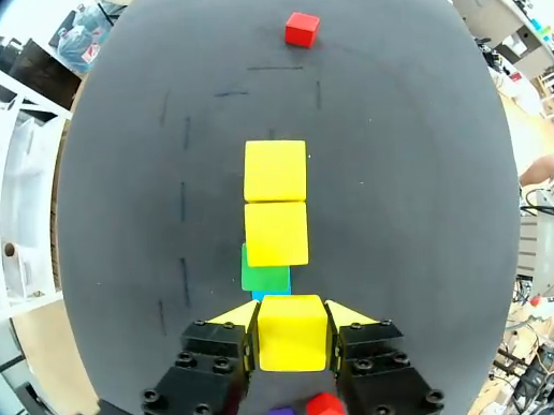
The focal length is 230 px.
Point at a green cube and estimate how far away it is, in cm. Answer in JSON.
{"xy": [256, 278], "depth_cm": 13.6}
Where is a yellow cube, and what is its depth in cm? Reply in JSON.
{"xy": [275, 162], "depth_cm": 11.0}
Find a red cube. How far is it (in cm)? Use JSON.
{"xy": [301, 26], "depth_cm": 17.3}
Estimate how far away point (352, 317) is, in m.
0.08
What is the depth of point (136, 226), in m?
0.19
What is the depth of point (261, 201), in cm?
11.0
